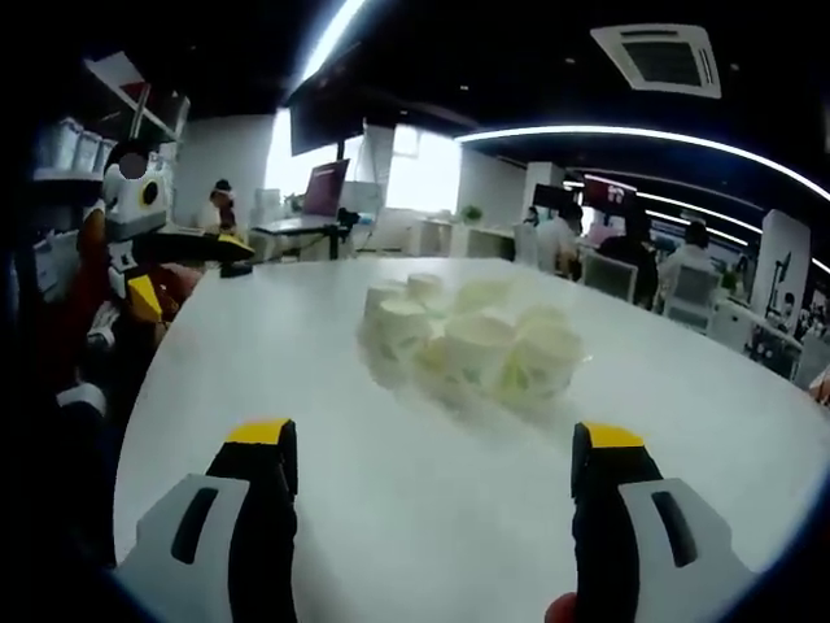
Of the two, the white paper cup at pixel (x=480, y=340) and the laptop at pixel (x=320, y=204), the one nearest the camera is the white paper cup.
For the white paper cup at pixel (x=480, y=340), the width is 5.9 cm.
